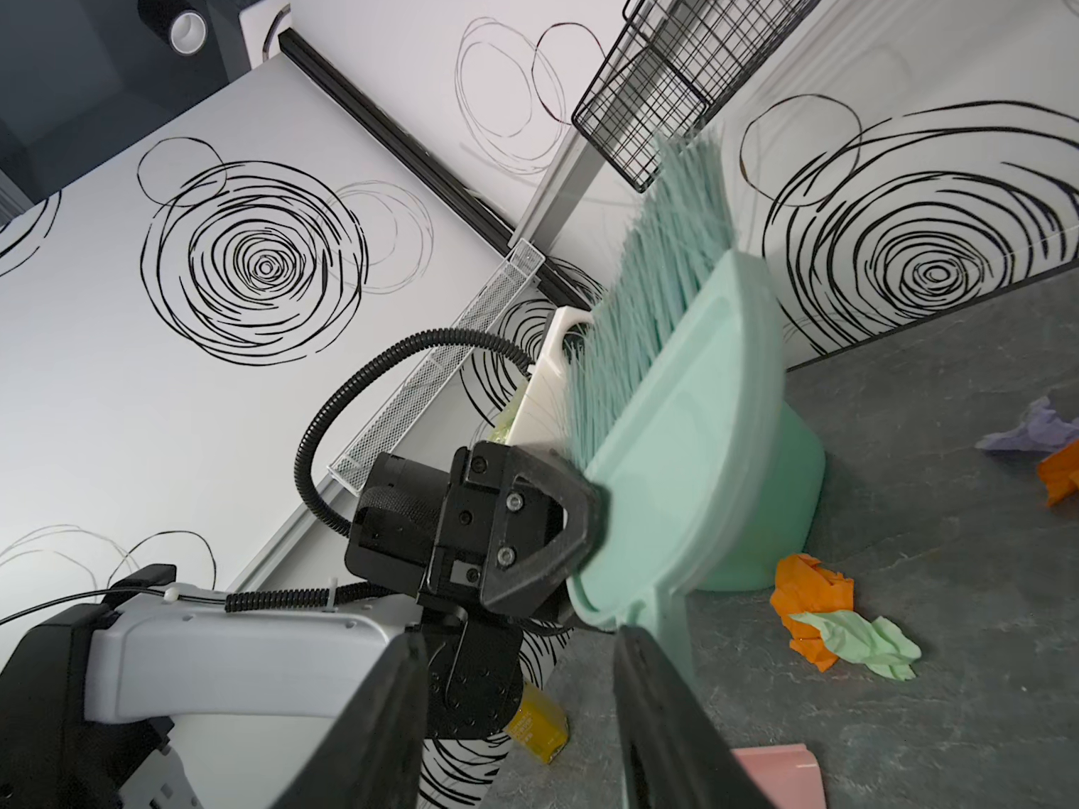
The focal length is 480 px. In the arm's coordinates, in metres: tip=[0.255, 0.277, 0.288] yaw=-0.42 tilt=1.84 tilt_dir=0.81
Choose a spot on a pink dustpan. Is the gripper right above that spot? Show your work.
Pink dustpan: at (781, 768)
Going straight down, the gripper lands: below the picture
Error right in the picture ≈ -0.036 m
Error up in the picture ≈ 0.215 m
Picture right, in the arm's axes = (cos(yaw), sin(yaw)) = (cos(-0.42), sin(-0.42)) = (0.913, -0.408)
Picture up, in the arm's axes = (-sin(yaw), cos(yaw)) = (0.408, 0.913)
Move = error right × picture right + error up × picture up = -0.036 × (0.913, -0.408) + 0.215 × (0.408, 0.913) = (0.055, 0.211) m
New position = tip + move = (0.255, 0.277) + (0.055, 0.211) = (0.310, 0.488) m
Length of the move = √(0.055² + 0.211²) = 0.218 m
Lined up (within 0.02 m)? 0.218 ≥ 0.02, so no
